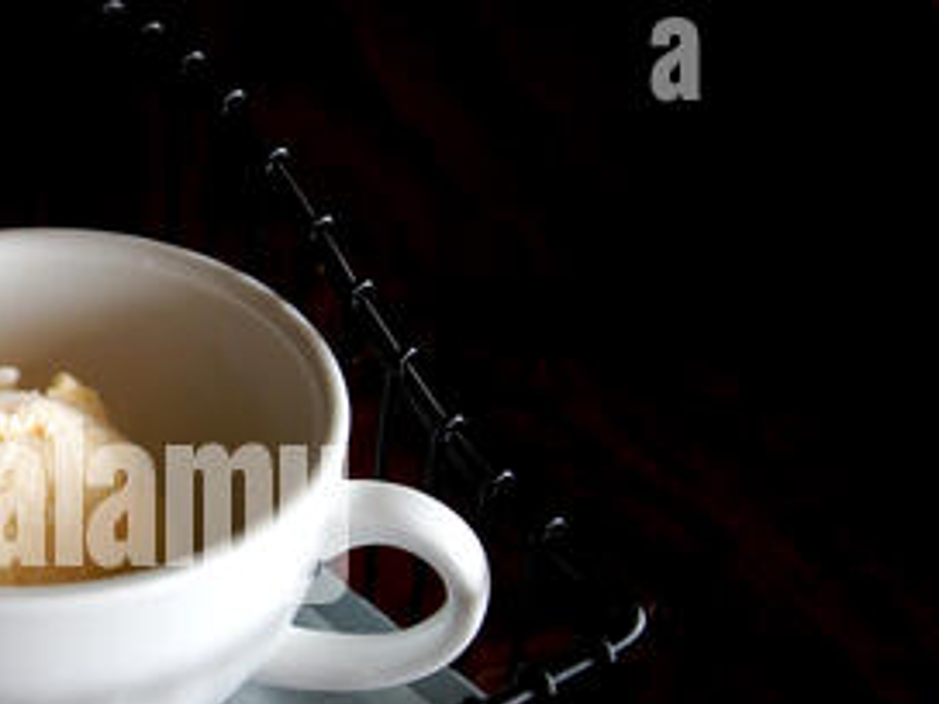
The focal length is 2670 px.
Q1. How long would a straight line from pixel x=619, y=626 to the cup handle @ x=405, y=643 be? Reply in plain English.
A1. Just about 0.036 meters.

Q2. Which one is more distant from the lens: pixel x=346, y=612 or the white ceramic cup @ x=98, y=626? Reply in plain English.
A2. Pixel x=346, y=612 is deeper.

Q3. Which of the cup handle @ x=405, y=643 and pixel x=806, y=471 is the camera farther from? Reply in plain English.
A3. Pixel x=806, y=471 is the farther one.

Q4. Give me the range from the camera to pixel x=657, y=471. Reply in plain English.
A4. It's 0.588 meters away.

Q5. What is the distance between the camera and pixel x=619, y=626? Reply in plain English.
A5. I'd estimate 0.419 meters.

Q6. How far off is the white ceramic cup @ x=98, y=626 from pixel x=657, y=471? Reply in plain English.
A6. 0.222 meters or so.

